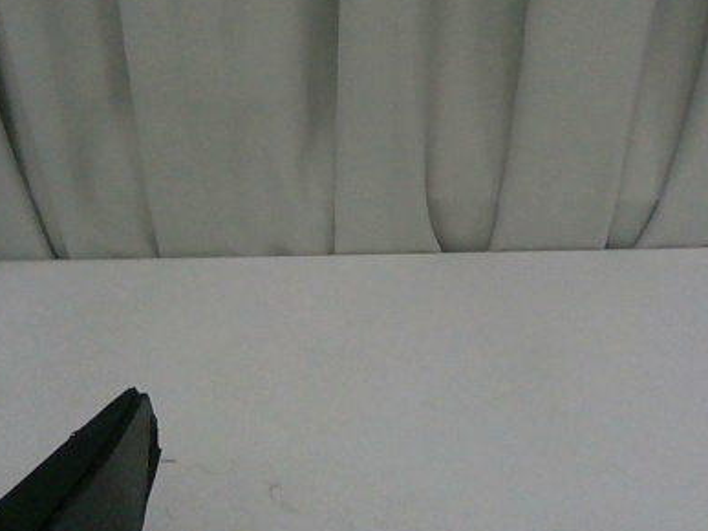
### what depth is the surface at column 289, row 246 at
Answer in centimetres. Leave out the unit.
62.4

### What's the distance from my viewpoint to the surface at column 361, row 497? Answer in centimetres. Leave out the unit.
41.7

### Along the viewing direction, how far away is the curtain @ column 375, row 22? Answer in centimetres. Leave out the unit.
47.6

